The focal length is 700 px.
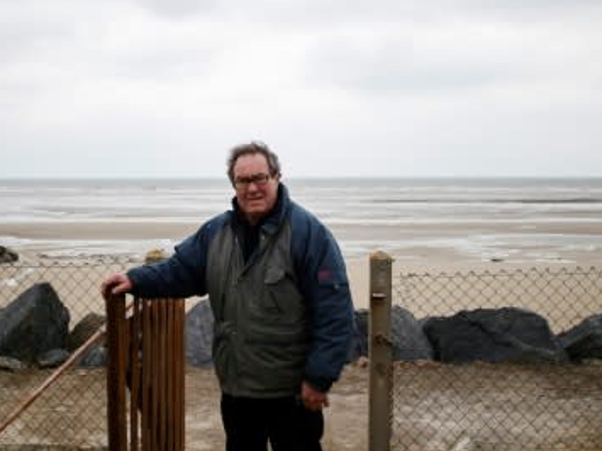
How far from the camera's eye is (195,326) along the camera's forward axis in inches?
329

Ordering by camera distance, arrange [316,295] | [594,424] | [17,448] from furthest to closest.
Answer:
1. [594,424]
2. [17,448]
3. [316,295]

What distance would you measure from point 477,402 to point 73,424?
3.79 m

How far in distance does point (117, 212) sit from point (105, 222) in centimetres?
924

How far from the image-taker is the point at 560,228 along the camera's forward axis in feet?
97.9

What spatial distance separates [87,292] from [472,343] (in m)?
7.78

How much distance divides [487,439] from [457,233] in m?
22.1

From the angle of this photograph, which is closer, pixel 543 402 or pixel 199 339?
pixel 543 402

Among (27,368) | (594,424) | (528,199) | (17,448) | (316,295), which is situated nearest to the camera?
(316,295)

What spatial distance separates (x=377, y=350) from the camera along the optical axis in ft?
14.5

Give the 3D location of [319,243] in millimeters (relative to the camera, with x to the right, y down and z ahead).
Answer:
(83, 87, 3383)

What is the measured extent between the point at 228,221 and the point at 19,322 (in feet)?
18.0

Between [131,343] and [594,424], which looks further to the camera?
[594,424]

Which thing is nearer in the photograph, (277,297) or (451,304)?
(277,297)

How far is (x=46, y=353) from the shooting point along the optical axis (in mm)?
8180

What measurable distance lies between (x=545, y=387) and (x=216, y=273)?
499 centimetres

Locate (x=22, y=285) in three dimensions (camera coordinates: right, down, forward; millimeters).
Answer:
(-5788, 1259, 14108)

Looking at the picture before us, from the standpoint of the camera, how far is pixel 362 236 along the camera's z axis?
2655 centimetres

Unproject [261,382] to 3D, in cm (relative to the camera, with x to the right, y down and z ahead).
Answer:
(-20, 77, 342)

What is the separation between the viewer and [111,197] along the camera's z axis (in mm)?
69474

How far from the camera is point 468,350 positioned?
842 cm

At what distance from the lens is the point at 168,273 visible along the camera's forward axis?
360 cm

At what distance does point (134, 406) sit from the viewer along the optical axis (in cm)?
364
